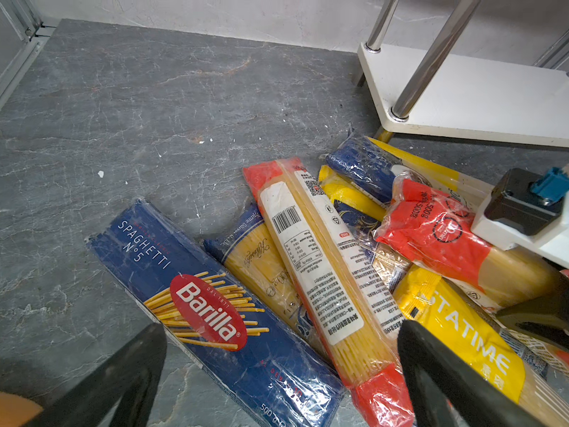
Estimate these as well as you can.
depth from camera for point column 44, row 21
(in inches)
17.2 in

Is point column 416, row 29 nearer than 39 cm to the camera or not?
no

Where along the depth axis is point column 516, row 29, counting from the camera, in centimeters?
55.4 cm

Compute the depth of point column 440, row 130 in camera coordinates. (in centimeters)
34.7 cm

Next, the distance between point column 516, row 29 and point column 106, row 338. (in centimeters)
94.8 cm

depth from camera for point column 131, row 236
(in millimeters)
232 mm

